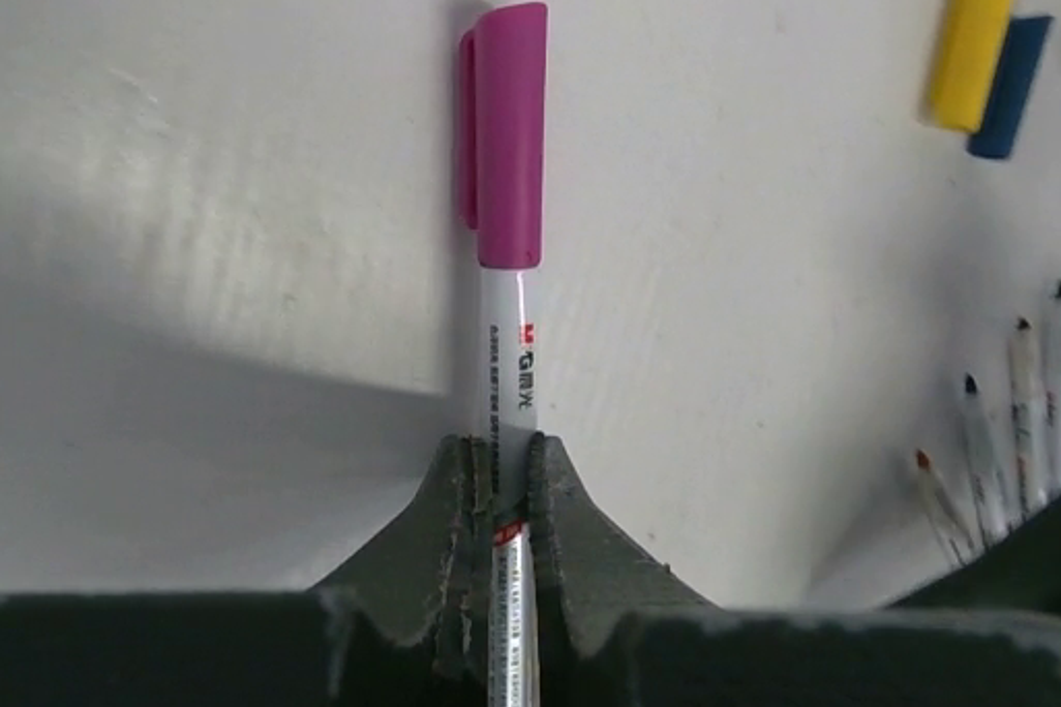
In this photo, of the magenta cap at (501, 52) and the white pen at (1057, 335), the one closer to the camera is the magenta cap.
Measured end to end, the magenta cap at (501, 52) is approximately 3.9 cm.
